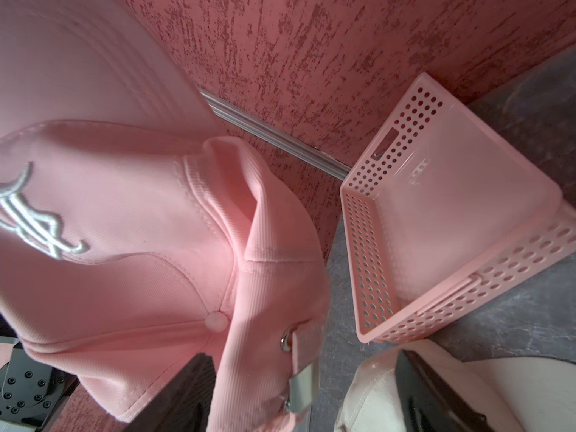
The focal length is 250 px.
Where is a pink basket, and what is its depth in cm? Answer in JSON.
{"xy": [458, 221], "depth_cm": 35.1}
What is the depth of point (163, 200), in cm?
11.1
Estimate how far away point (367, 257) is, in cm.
44.5
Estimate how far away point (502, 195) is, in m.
0.306
